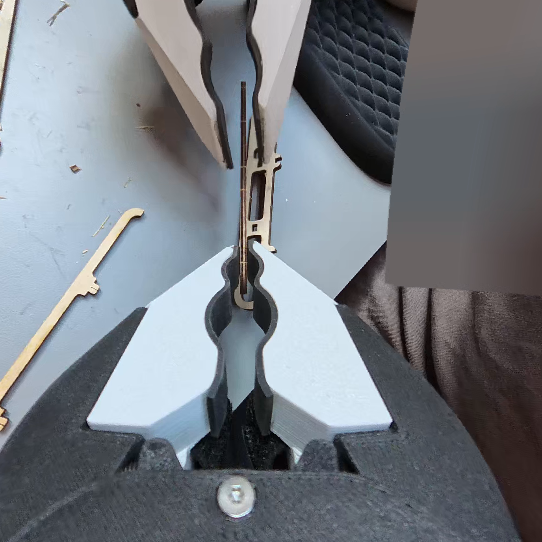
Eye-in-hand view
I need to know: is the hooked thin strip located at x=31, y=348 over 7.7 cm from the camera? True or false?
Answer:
true
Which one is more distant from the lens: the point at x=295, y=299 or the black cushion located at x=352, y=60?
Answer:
The black cushion located at x=352, y=60 is farther.
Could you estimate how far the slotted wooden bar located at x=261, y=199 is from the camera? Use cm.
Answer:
17.5 cm from the camera.
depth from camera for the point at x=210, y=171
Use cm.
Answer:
It's about 17.8 cm away.
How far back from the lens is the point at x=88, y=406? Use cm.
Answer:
6.4 cm.
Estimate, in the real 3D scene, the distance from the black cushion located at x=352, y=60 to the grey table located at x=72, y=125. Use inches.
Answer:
Best guess: 7.8 in.
